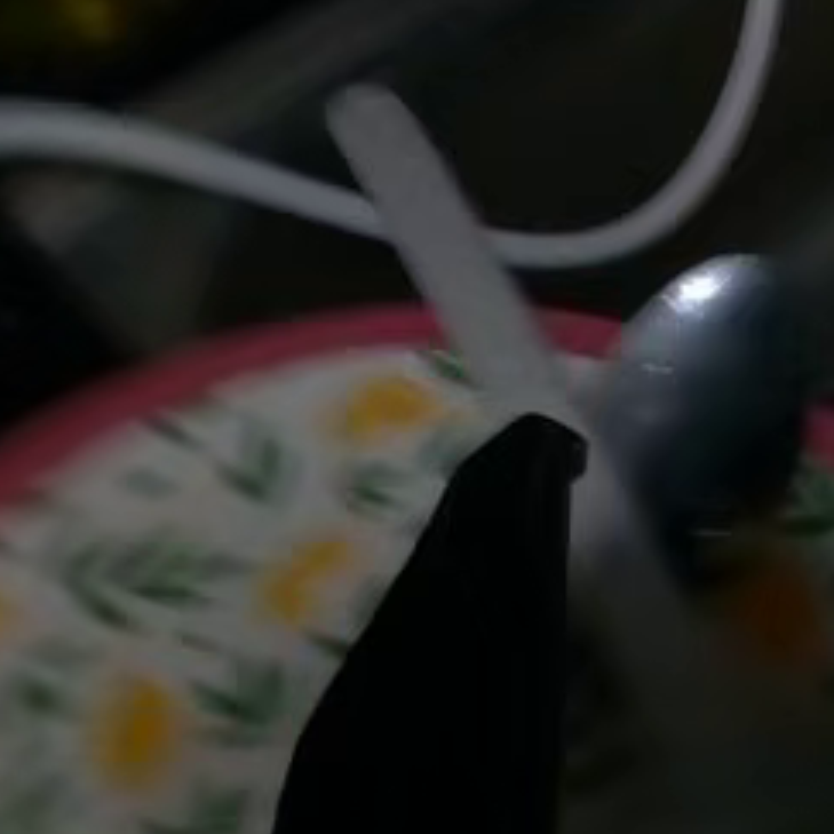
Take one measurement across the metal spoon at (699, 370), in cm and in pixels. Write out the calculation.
Actual size ≈ 4.2 cm
Opposite edges: (659, 293), (771, 506)
Apparent size = √((771 − 659)² + (506 − 293)²) = 241 px
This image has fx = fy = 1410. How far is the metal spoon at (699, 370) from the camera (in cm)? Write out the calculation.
Distance from the camera = focal length × actual size / apparent size = 1410 × 4.2 / 241 = 24.6 cm
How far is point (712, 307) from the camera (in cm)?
24.5
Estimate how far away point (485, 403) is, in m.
0.255
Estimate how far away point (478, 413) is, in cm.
25.8
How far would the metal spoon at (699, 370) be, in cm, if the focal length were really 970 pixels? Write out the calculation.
Distance from the camera = focal length × actual size / apparent size = 970 × 4.2 / 241 = 16.9 cm
